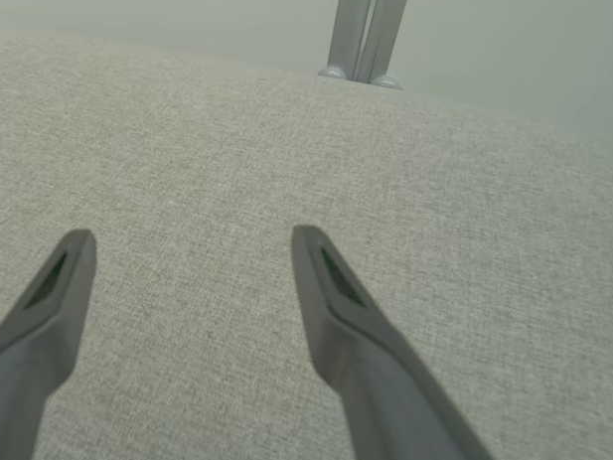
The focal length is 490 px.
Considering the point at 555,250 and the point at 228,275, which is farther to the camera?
the point at 555,250

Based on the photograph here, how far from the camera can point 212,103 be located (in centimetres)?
30.0

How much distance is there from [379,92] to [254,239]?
185mm

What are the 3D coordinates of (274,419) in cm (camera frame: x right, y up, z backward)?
(-1.0, -6.0, -16.1)

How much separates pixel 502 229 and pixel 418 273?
2.13 inches

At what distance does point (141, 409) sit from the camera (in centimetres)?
15.4

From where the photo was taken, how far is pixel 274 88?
0.333 meters

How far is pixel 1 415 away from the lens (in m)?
0.059

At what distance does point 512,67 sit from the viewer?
0.601 metres

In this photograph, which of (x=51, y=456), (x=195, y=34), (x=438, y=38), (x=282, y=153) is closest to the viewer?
(x=51, y=456)

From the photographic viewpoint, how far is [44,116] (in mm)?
262

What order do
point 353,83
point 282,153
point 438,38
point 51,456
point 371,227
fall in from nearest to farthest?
point 51,456, point 371,227, point 282,153, point 353,83, point 438,38

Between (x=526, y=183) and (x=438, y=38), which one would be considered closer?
(x=526, y=183)

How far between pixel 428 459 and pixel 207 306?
128 mm

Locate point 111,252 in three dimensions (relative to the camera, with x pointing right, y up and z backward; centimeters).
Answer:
(-8.1, -1.0, -19.6)

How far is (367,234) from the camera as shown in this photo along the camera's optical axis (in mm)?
228

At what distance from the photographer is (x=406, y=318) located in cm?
19.9

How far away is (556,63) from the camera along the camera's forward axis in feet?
1.933

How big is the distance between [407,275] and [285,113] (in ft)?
0.442

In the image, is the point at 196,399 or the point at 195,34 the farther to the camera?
the point at 195,34

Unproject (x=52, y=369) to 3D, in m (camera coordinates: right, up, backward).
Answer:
(-0.041, -0.023, -0.075)

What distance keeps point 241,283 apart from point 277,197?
5.6cm

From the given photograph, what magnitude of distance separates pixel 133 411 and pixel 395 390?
10.8 centimetres
